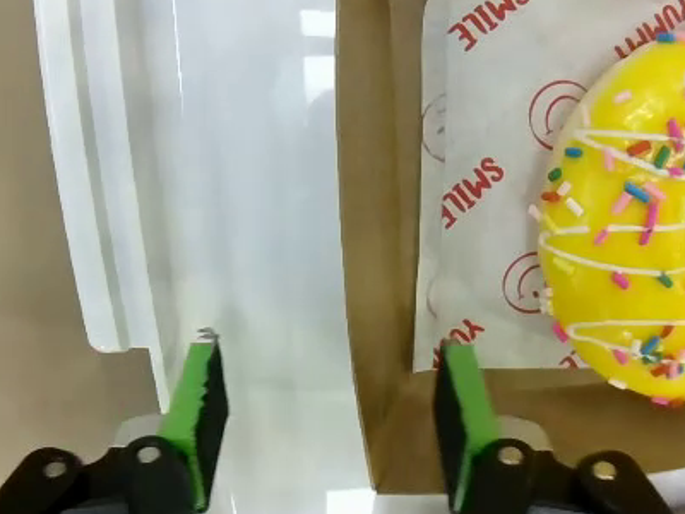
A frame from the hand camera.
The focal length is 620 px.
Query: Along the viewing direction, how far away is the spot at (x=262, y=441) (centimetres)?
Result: The spot at (x=262, y=441) sits about 18.7 cm away.
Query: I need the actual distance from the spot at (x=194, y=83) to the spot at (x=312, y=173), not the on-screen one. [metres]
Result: Looks like 0.037 m.
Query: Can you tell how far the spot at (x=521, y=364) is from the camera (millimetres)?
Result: 172 mm or so.
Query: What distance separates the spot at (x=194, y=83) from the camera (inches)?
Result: 5.7 in or so.
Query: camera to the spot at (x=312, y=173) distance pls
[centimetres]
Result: It's roughly 15.3 cm from the lens.
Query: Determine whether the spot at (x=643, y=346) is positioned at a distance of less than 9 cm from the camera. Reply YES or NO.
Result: NO
